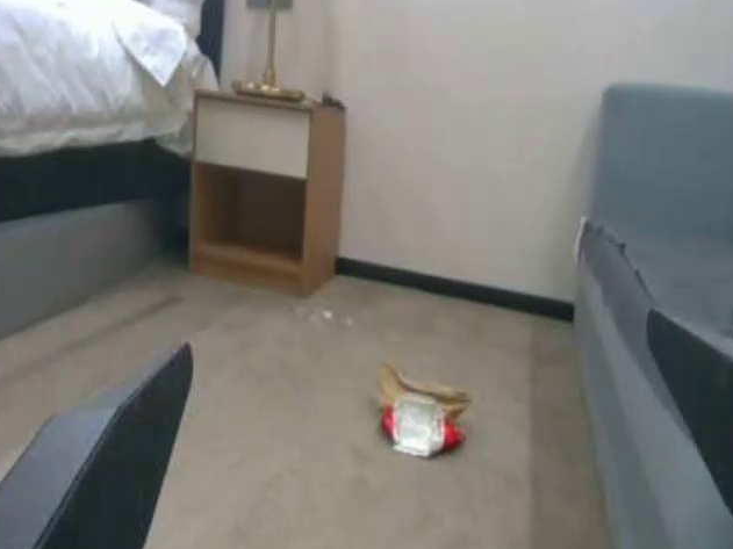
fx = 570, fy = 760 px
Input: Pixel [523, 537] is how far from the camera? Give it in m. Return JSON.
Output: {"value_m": 0.84}
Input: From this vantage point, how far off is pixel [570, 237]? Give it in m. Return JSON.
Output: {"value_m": 1.84}
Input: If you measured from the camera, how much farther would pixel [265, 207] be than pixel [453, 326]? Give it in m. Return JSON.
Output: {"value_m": 0.36}
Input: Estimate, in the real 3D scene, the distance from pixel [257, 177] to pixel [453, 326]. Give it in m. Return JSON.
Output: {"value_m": 0.82}
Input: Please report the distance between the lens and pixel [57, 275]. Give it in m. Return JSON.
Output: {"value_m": 1.39}
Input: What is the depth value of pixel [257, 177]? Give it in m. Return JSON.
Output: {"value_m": 2.04}
